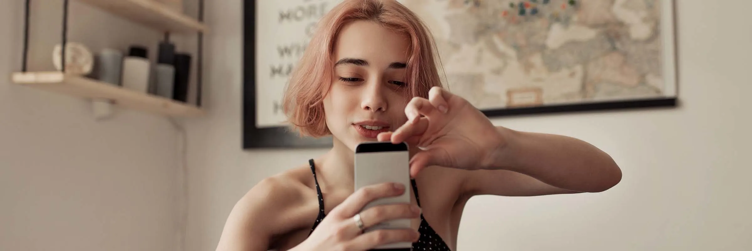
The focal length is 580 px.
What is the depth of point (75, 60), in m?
1.377
